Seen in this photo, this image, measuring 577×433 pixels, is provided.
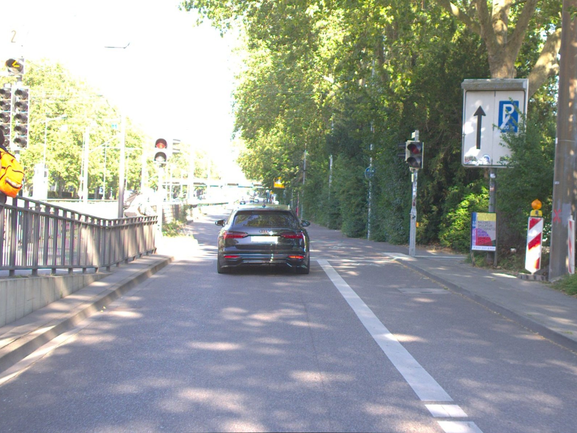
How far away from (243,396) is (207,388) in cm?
51

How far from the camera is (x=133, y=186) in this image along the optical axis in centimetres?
2628

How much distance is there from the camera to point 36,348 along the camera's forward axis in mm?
12362

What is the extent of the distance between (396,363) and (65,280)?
6.46 metres

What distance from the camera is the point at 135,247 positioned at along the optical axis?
25373 mm

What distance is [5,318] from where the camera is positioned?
507 inches

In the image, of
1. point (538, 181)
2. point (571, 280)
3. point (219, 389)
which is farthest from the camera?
point (538, 181)

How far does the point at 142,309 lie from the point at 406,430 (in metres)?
10.1

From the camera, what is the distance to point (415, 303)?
19.6m

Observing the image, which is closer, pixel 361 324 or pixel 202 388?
pixel 202 388

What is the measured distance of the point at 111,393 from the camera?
10.3m

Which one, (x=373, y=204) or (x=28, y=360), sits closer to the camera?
(x=28, y=360)

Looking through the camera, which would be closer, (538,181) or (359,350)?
(359,350)

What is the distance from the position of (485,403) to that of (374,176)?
144 feet

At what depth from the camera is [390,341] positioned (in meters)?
14.3

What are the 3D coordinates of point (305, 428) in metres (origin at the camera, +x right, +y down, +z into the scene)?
(0.12, 1.48, 8.70)

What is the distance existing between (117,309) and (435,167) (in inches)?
909

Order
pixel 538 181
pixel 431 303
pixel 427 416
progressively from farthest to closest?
pixel 538 181 > pixel 431 303 > pixel 427 416

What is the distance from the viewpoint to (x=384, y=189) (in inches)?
2059

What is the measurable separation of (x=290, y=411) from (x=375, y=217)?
148 feet

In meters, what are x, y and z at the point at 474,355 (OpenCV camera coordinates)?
(1.96, 1.46, 13.02)

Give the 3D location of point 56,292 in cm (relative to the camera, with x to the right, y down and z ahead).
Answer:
(-296, 96, 1573)

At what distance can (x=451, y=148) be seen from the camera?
4111 centimetres
